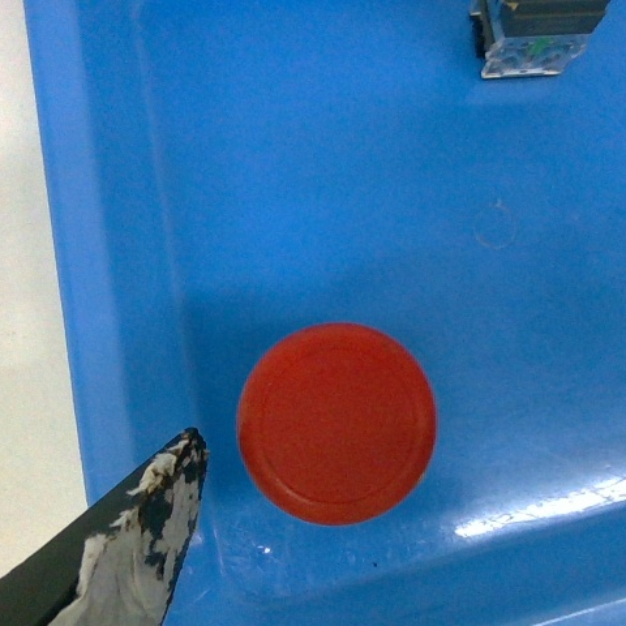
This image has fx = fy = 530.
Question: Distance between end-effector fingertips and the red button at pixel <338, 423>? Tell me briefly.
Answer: 1.8 cm away.

